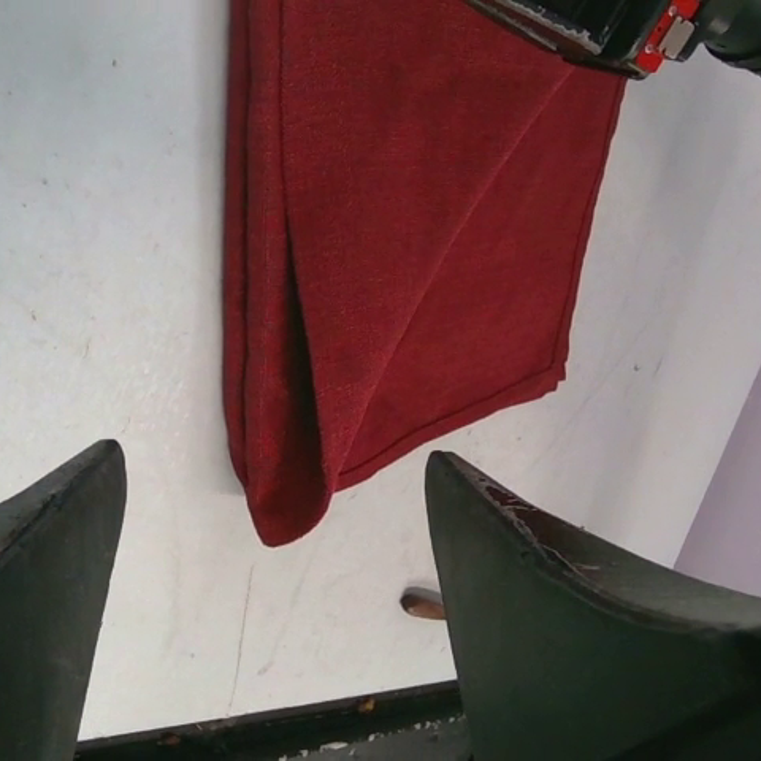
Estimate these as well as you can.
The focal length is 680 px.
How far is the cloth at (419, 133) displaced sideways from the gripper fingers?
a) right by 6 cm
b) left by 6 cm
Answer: a
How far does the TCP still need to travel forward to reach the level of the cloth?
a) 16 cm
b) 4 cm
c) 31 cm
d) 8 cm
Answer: a
